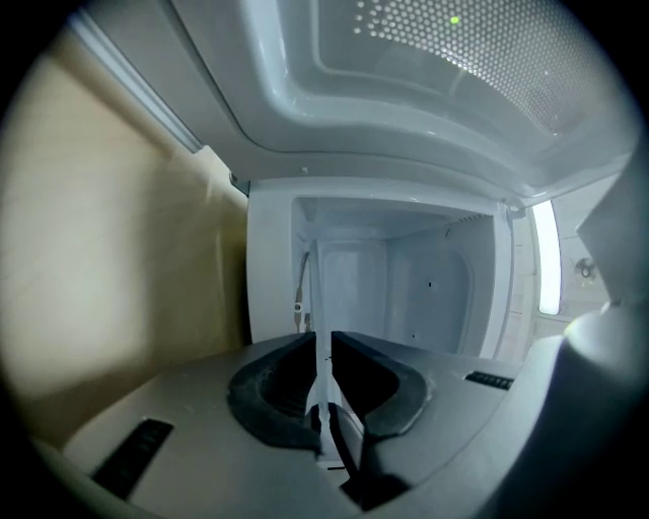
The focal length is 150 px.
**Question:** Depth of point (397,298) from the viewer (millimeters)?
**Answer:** 339 millimetres

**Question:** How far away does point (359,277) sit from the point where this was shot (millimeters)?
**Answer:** 386 millimetres

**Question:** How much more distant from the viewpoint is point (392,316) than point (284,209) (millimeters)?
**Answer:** 242 millimetres

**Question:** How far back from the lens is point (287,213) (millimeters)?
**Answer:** 108 millimetres

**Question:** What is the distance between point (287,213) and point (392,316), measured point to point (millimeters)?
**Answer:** 360 millimetres

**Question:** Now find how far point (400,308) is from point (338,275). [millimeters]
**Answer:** 169 millimetres

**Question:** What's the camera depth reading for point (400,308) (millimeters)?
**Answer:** 325 millimetres

